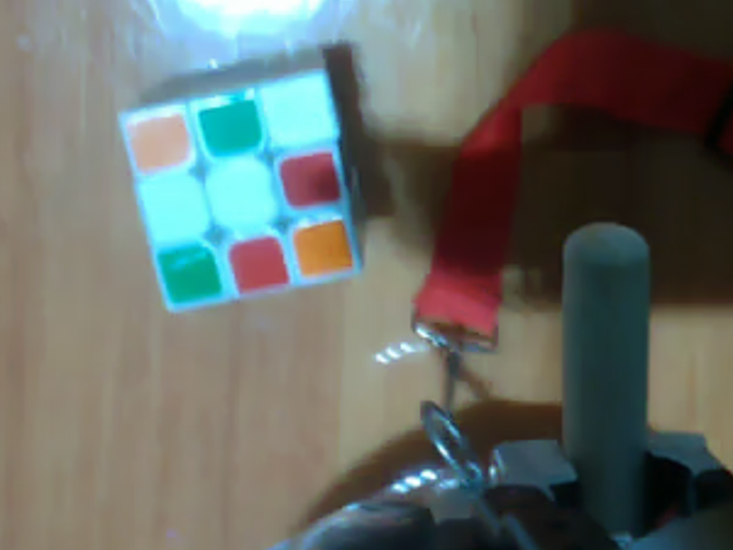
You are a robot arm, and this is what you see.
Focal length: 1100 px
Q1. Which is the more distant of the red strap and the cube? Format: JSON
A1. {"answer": "red strap"}

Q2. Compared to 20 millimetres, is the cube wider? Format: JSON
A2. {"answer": true}

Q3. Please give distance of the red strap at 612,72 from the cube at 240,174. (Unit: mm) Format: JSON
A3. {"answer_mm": 119}

